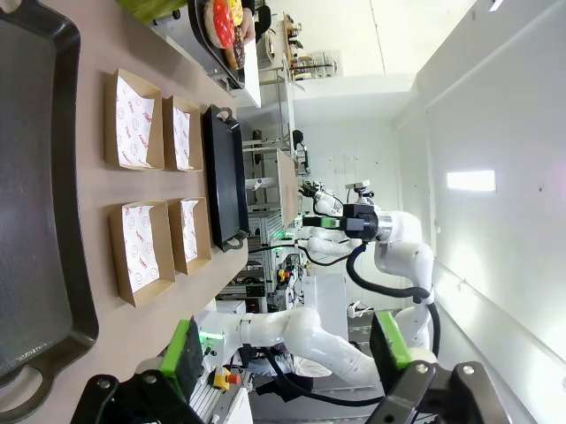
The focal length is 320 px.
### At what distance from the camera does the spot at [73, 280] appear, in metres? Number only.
0.303

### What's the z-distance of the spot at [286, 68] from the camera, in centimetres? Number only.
362.7

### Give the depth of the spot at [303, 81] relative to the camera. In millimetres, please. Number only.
4251

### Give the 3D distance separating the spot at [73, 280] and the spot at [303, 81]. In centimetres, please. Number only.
444.7

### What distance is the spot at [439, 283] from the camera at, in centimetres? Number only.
375.5

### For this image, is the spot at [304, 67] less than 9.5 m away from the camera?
yes

